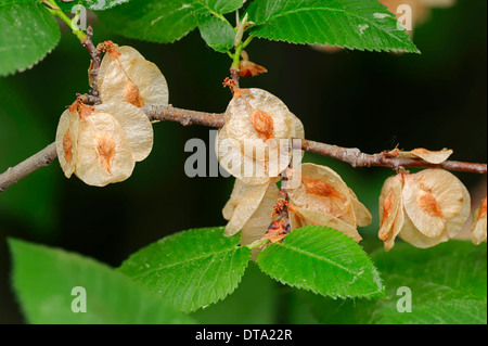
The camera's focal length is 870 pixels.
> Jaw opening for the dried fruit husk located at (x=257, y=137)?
The span of the dried fruit husk located at (x=257, y=137) from edge to edge is 1.4 centimeters.
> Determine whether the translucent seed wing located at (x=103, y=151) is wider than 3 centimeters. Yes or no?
no
